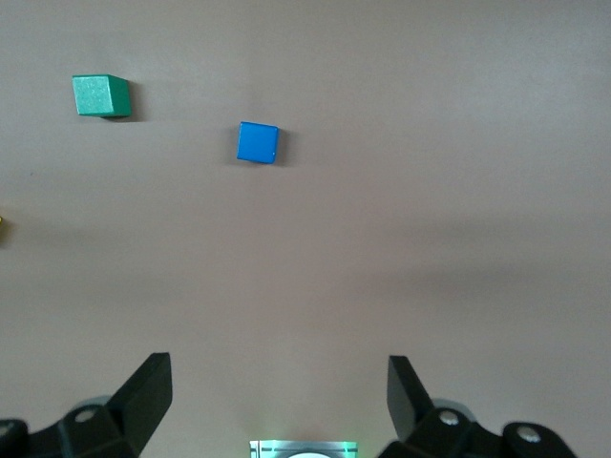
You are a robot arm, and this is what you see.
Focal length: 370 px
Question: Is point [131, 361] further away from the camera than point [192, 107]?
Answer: yes

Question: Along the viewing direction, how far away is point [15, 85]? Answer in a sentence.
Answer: It's about 0.523 meters away.

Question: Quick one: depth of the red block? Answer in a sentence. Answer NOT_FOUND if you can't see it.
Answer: NOT_FOUND

